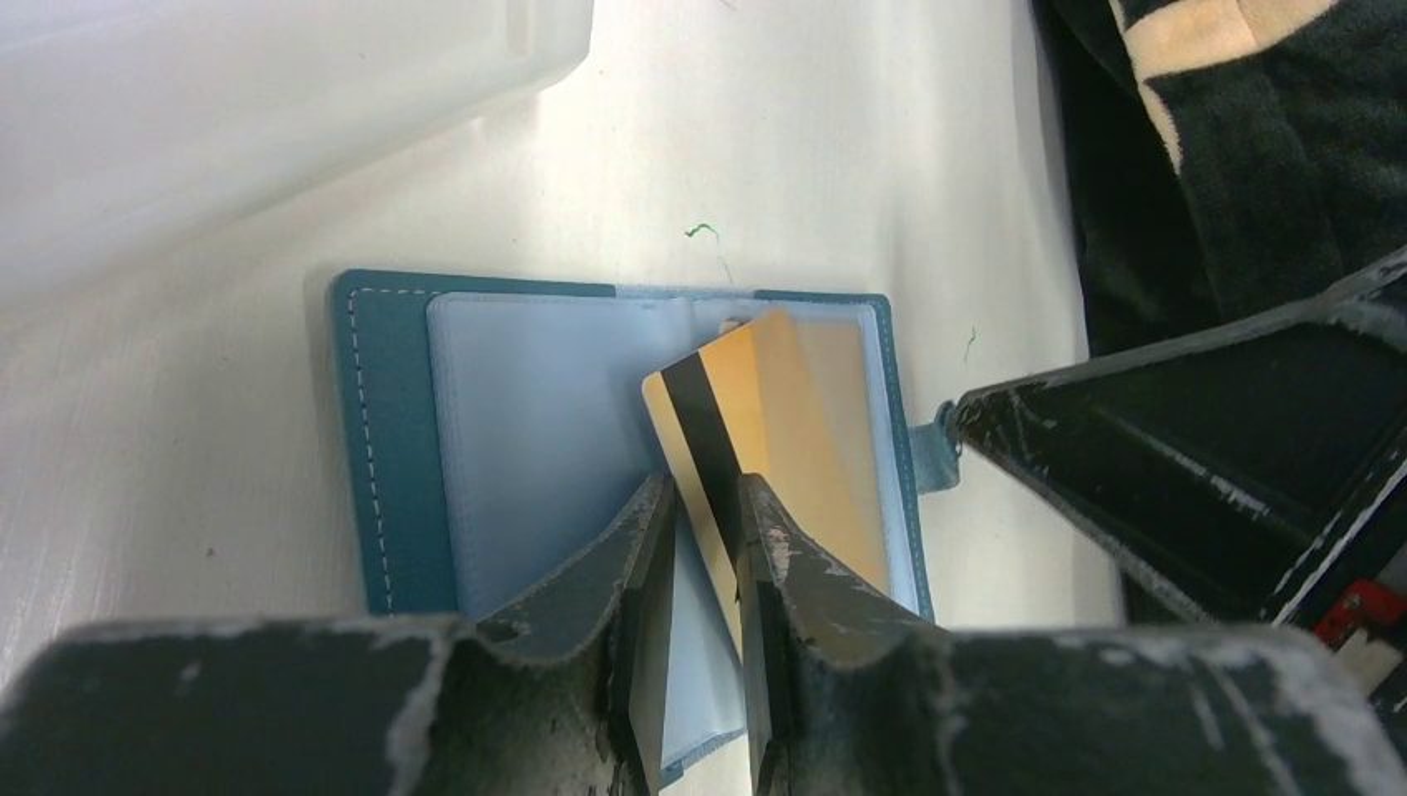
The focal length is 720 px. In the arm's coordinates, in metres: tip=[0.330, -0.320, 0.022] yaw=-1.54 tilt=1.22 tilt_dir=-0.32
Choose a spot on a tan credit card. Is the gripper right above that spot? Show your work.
Tan credit card: at (745, 418)
Spot straight below the gripper: (691, 490)
Error right in the picture: about 0.017 m
Error up in the picture: about 0.017 m
Picture right, in the arm's axes = (cos(yaw), sin(yaw)) = (cos(-1.54), sin(-1.54)) = (0.031, -1.000)
Picture up, in the arm's axes = (-sin(yaw), cos(yaw)) = (1.000, 0.031)
Move = error right * picture right + error up * picture up = 0.017 * (0.031, -1.000) + 0.017 * (1.000, 0.031) = (0.018, -0.016) m
Goal = tip + move = (0.330, -0.320) + (0.018, -0.016) = (0.348, -0.336) m
Distance to move = sqrt(0.018^2 + (-0.016)^2) = 0.024 m
Lined up (within 0.02 m)? 0.024 >= 0.02, so no
